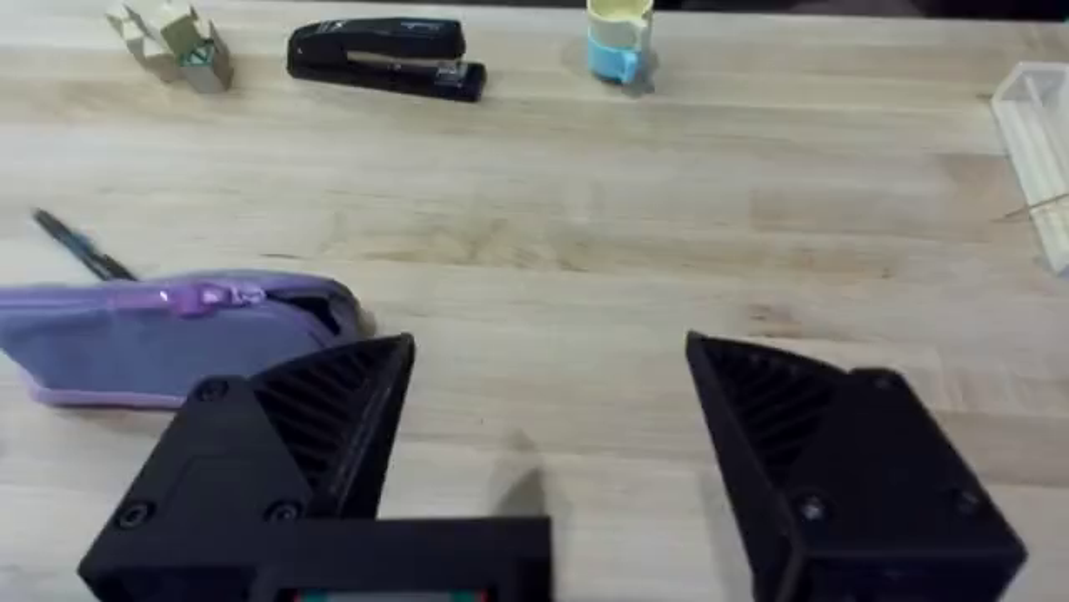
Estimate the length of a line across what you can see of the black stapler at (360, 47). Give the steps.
True span ≈ 17.1 cm
Opposite edges: (291, 38), (481, 64)
Span in the image = √((481 - 291)² + (64 - 38)²) = 192 px
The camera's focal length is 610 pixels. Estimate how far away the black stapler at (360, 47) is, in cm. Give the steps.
Distance = focal length · true span / span in the image = 610 · 17.1 / 192 = 54.3 cm
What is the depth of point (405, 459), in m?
0.394
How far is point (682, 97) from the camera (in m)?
0.551
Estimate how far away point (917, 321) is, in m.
0.434
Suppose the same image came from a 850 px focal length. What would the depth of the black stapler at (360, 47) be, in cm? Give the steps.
Distance = focal length · true span / span in the image = 850 · 17.1 / 192 = 75.7 cm
